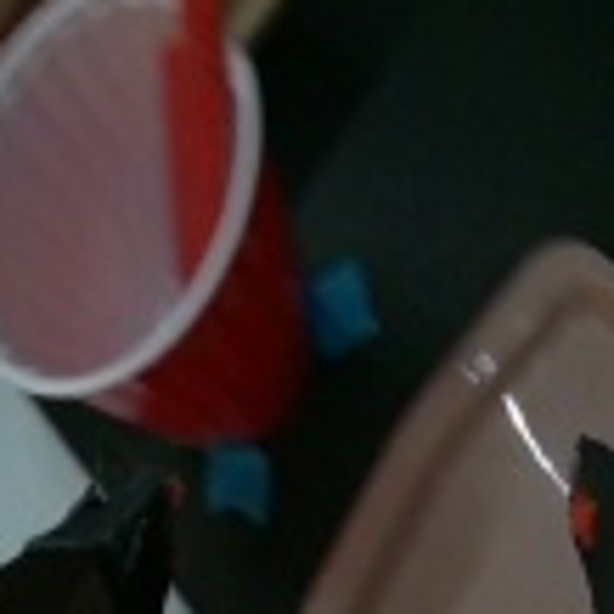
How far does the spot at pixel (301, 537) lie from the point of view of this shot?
Approximately 0.31 m.

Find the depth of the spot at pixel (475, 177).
Approximately 0.33 m.

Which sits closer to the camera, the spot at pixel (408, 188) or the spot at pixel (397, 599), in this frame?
The spot at pixel (397, 599).

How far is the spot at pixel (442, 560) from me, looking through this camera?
Approximately 0.29 m.

